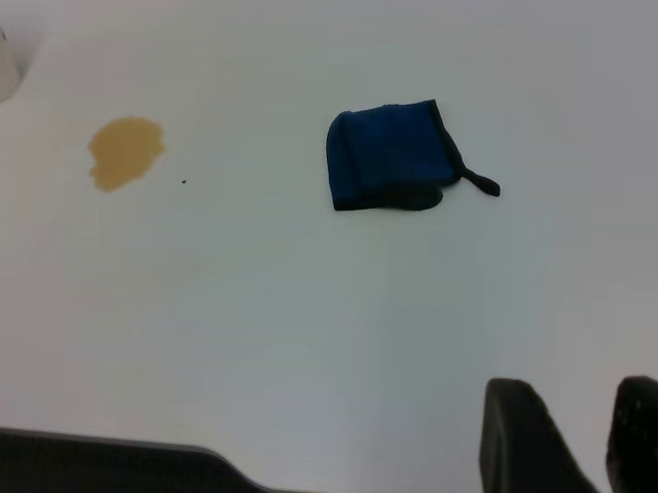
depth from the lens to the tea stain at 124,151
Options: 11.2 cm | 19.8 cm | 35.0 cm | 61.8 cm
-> 61.8 cm
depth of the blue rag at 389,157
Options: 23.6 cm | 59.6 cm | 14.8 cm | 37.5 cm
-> 59.6 cm
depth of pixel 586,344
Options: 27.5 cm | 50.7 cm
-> 50.7 cm
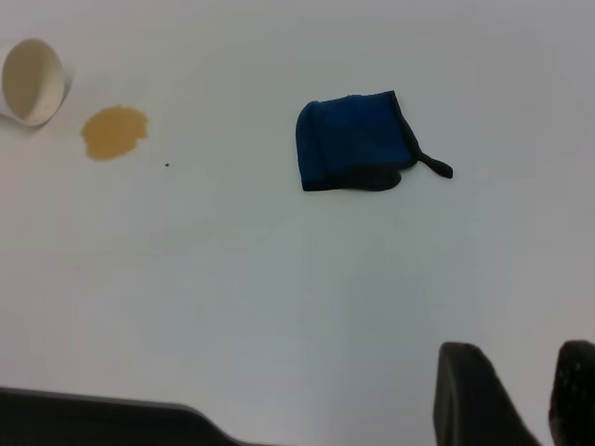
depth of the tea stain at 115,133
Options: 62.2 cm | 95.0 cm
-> 62.2 cm
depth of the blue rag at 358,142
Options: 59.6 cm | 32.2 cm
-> 59.6 cm
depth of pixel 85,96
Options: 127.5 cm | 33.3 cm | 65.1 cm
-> 65.1 cm
